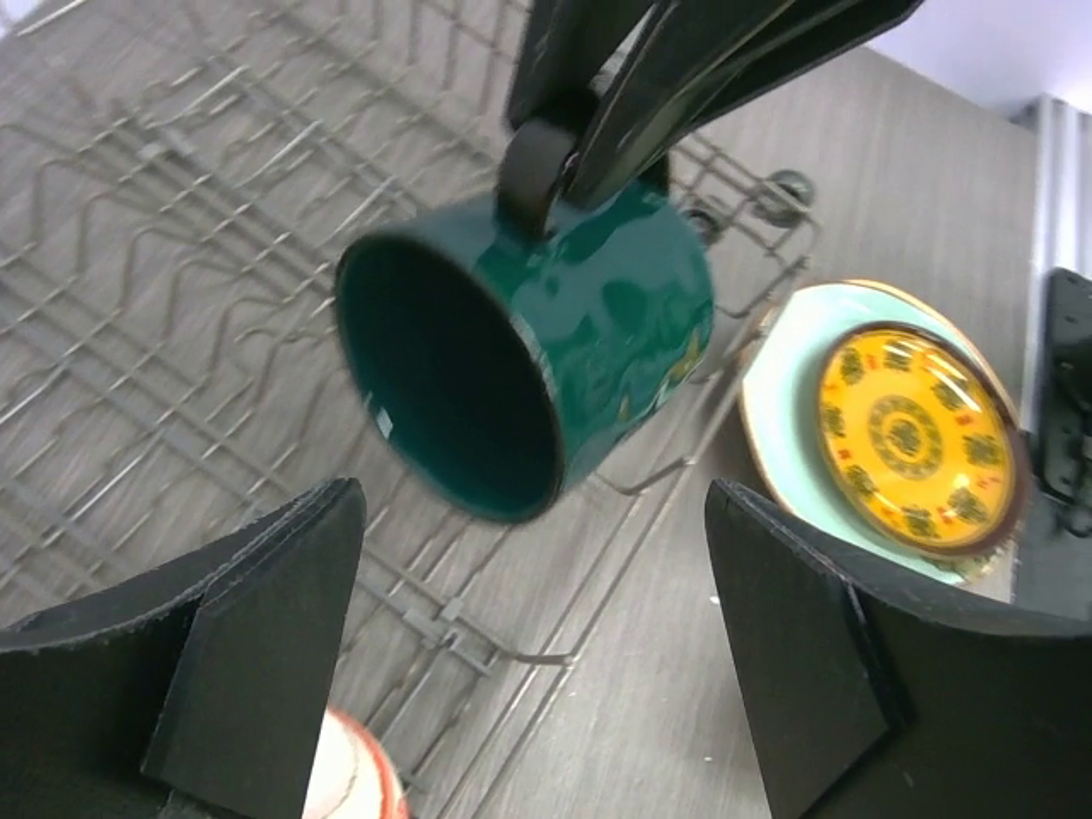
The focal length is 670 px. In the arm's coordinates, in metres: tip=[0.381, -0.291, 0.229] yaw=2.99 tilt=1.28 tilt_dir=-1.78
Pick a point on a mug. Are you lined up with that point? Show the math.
Mug: at (517, 405)
Where the gripper would land if lowered vertically: (456, 606)
Offset right in the picture: about 0.005 m
Offset up in the picture: about 0.046 m
Picture right, in the arm's axes = (cos(yaw), sin(yaw)) = (cos(2.99), sin(2.99)) = (-0.989, 0.151)
Picture up, in the arm's axes = (-sin(yaw), cos(yaw)) = (-0.151, -0.989)
Move = offset right * picture right + offset up * picture up = 0.005 * (-0.989, 0.151) + 0.046 * (-0.151, -0.989) = (-0.012, -0.045) m
New position = tip + move = (0.381, -0.291) + (-0.012, -0.045) = (0.369, -0.336) m
Distance to move = sqrt((-0.012)^2 + (-0.045)^2) = 0.047 m
Lined up (within 0.02 m)? 0.047 >= 0.02, so no
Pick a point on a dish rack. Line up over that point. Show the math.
Dish rack: at (198, 149)
Where the gripper would land if lowered vertically: (456, 606)
Offset right in the picture: about -0.165 m
Offset up in the picture: about 0.255 m
Picture right, in the arm's axes = (cos(yaw), sin(yaw)) = (cos(2.99), sin(2.99)) = (-0.989, 0.151)
Picture up, in the arm's axes = (-sin(yaw), cos(yaw)) = (-0.151, -0.989)
Move = offset right * picture right + offset up * picture up = -0.165 * (-0.989, 0.151) + 0.255 * (-0.151, -0.989) = (0.125, -0.277) m
New position = tip + move = (0.381, -0.291) + (0.125, -0.277) = (0.506, -0.568) m
Distance to move = sqrt(0.125^2 + (-0.277)^2) = 0.304 m
Lined up already (within 0.02 m)? 0.304 >= 0.02, so no
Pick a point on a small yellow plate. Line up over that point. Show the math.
Small yellow plate: at (918, 435)
Where the gripper would land if lowered vertically: (456, 606)
Offset right in the picture: about 0.280 m
Offset up in the picture: about 0.107 m
Picture right, in the arm's axes = (cos(yaw), sin(yaw)) = (cos(2.99), sin(2.99)) = (-0.989, 0.151)
Picture up, in the arm's axes = (-sin(yaw), cos(yaw)) = (-0.151, -0.989)
Move = offset right * picture right + offset up * picture up = 0.280 * (-0.989, 0.151) + 0.107 * (-0.151, -0.989) = (-0.293, -0.064) m
New position = tip + move = (0.381, -0.291) + (-0.293, -0.064) = (0.088, -0.355) m
Distance to move = sqrt((-0.293)^2 + (-0.064)^2) = 0.300 m
Lined up already (within 0.02 m)? 0.300 >= 0.02, so no
